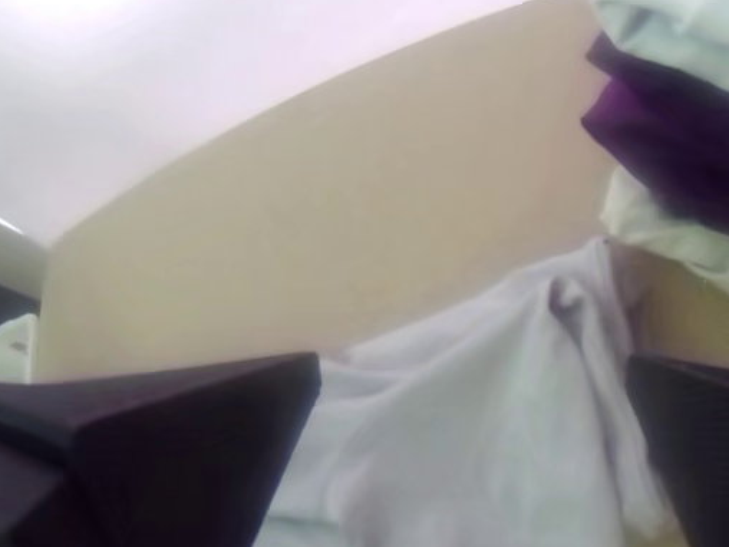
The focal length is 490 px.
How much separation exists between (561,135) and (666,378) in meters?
0.27

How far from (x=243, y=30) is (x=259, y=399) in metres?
0.56

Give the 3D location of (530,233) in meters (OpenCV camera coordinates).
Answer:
(0.105, -0.026, 0.302)

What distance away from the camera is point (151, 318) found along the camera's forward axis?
0.50 metres

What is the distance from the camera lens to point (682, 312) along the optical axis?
235 millimetres

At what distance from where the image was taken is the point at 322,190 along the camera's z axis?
415 millimetres

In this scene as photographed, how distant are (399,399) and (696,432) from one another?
0.678ft

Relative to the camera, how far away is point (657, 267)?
0.25 meters

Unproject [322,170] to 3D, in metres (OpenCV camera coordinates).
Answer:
(-0.038, -0.089, 0.424)

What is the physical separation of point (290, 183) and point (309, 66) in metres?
0.19

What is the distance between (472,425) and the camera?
25.4cm

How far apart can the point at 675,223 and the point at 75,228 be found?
2.686 feet

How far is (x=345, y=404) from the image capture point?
30.4 centimetres

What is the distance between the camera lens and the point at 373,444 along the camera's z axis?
0.897 feet

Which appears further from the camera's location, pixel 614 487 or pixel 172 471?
pixel 614 487

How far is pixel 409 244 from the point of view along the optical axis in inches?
13.77

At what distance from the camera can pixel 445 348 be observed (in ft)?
0.94

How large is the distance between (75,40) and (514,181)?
1.913 feet

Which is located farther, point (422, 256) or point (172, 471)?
point (422, 256)

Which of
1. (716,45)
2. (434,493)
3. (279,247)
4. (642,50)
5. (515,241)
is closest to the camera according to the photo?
(716,45)

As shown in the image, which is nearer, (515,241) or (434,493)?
(434,493)

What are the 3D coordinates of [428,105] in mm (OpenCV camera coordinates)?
(49, -136, 383)

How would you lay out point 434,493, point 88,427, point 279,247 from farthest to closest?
point 279,247
point 434,493
point 88,427
